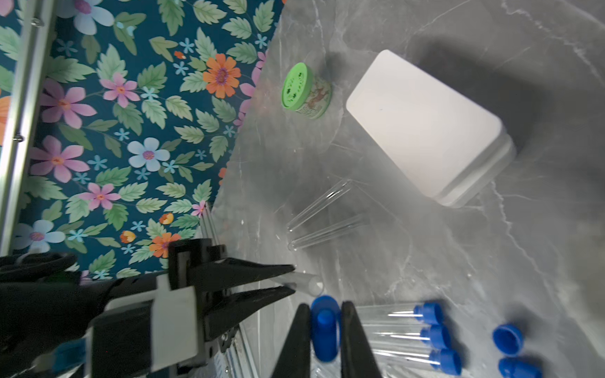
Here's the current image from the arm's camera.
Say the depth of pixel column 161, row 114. 24.7 in
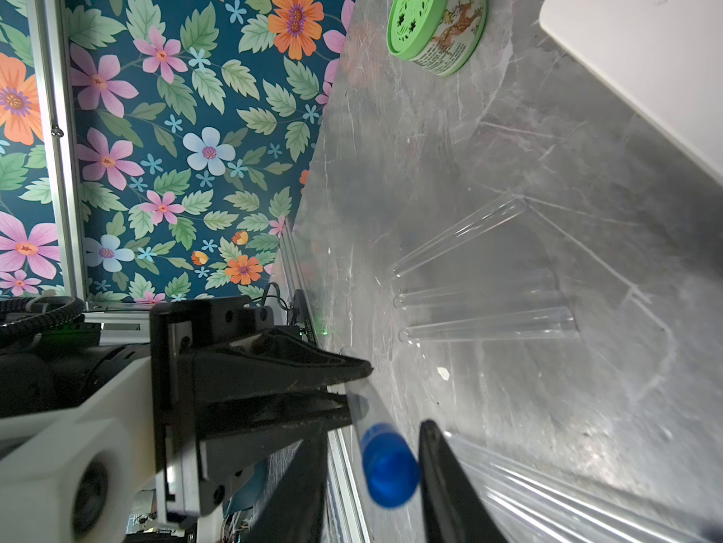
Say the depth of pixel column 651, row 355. 5.3 in
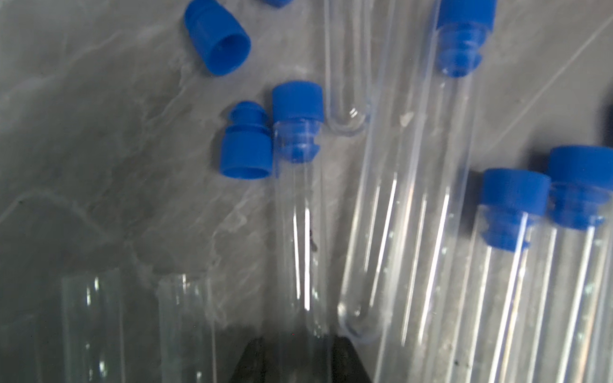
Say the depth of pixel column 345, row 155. 3.9 in
